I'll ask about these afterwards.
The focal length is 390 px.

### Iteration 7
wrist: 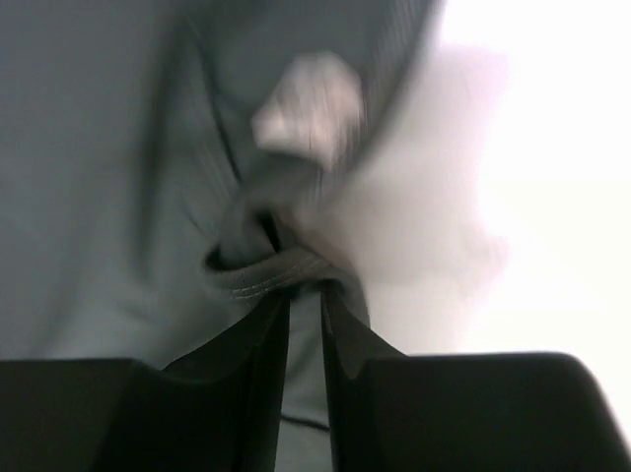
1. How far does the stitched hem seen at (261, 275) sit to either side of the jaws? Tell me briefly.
Approximately 1.7 centimeters left.

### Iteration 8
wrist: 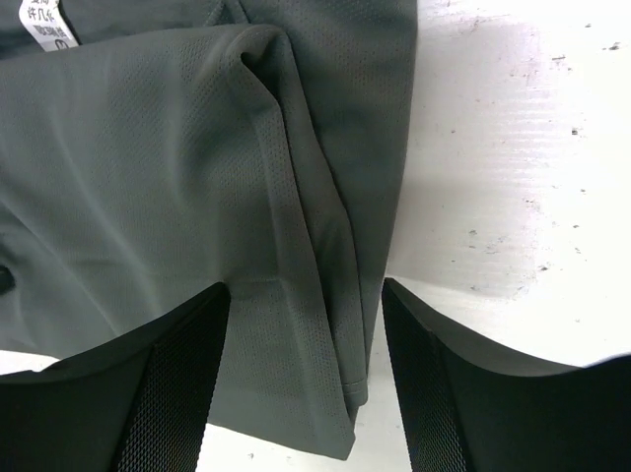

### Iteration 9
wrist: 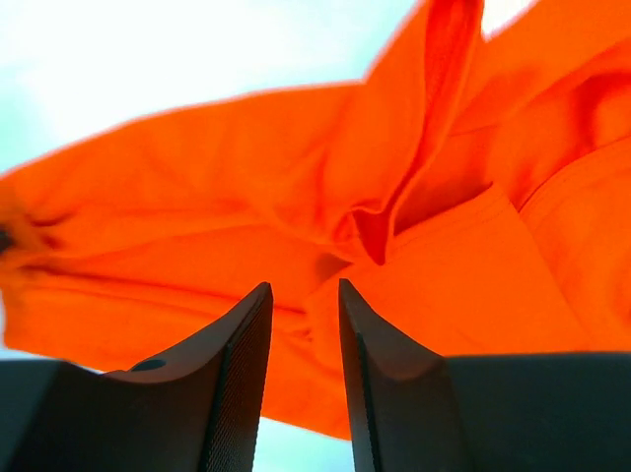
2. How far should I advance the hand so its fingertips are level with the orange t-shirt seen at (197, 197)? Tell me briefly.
Around 11.8 centimeters to go.

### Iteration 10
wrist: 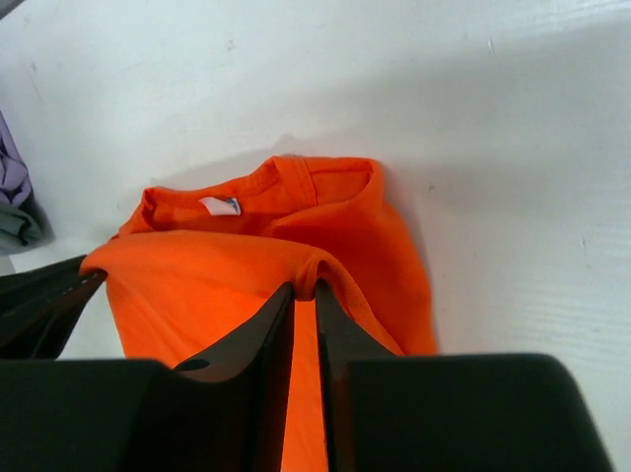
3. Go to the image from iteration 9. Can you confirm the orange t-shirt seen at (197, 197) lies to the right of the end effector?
No
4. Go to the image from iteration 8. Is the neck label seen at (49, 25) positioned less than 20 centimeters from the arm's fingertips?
Yes
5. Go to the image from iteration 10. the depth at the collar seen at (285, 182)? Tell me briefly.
Maybe 20.8 centimeters.
